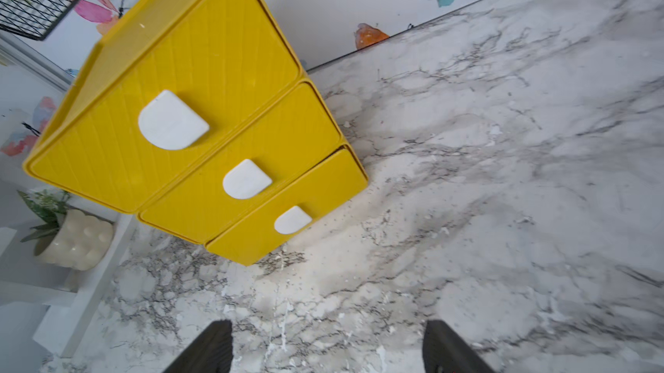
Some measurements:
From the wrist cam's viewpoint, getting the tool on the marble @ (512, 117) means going up.
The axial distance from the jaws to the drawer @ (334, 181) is 19cm.
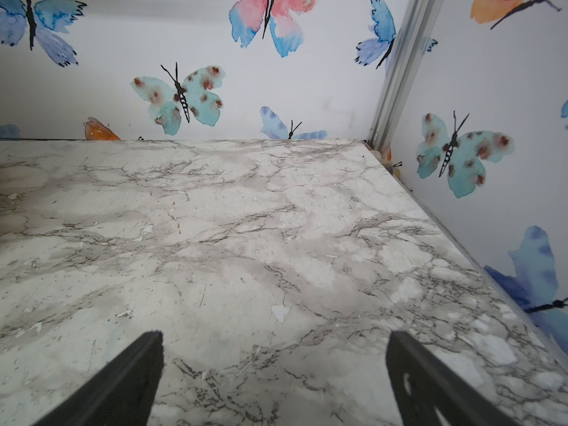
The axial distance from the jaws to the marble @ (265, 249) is 14cm.
